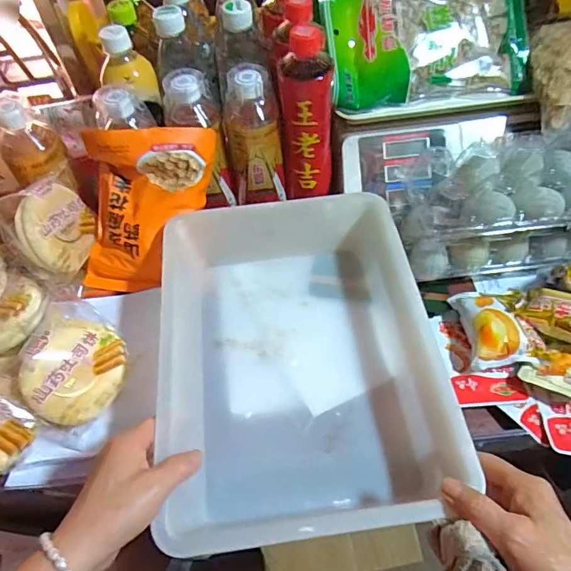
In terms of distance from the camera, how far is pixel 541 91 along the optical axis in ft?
1.797

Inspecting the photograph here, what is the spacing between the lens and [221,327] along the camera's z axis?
1.631 feet

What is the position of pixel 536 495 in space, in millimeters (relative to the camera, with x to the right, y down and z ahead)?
(172, 144, 307)

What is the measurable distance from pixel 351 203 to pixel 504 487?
32.1 centimetres

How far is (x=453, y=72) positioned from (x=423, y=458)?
0.460 m

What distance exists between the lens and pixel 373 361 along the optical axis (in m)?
0.490

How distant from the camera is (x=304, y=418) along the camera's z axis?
43.7 centimetres

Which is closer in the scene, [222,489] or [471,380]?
[222,489]

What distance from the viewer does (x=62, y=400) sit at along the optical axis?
0.429 metres

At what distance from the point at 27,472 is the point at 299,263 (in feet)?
1.163

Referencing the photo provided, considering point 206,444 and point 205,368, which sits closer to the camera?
point 206,444

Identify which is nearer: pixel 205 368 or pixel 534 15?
pixel 205 368

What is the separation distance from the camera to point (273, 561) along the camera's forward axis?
687 millimetres

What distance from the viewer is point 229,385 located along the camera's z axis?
458 millimetres

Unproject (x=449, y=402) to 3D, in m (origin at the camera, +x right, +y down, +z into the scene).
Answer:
(0.137, 0.097, 0.374)

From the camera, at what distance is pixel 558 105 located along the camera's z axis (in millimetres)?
534

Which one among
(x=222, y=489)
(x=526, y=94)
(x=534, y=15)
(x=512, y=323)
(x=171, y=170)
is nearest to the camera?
(x=222, y=489)

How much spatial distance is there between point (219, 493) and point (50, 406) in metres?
0.179

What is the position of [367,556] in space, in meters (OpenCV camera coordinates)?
(0.128, 0.424, 0.700)

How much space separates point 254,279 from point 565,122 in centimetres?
41.9

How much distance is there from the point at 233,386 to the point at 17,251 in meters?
0.258

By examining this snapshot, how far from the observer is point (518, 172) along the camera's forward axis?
0.484 meters

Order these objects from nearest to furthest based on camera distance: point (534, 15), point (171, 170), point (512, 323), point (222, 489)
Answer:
1. point (222, 489)
2. point (512, 323)
3. point (171, 170)
4. point (534, 15)
